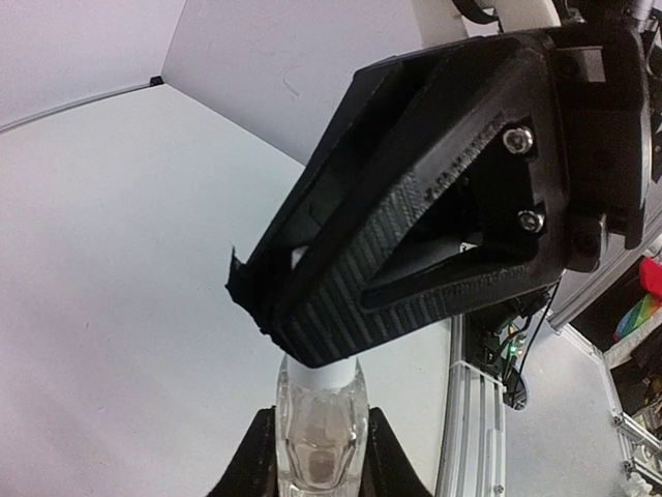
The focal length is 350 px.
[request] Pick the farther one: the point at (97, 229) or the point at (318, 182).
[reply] point at (97, 229)
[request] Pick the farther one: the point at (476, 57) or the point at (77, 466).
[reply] point at (77, 466)
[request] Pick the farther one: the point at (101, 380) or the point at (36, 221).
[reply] point at (36, 221)
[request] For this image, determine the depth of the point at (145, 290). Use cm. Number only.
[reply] 31.6
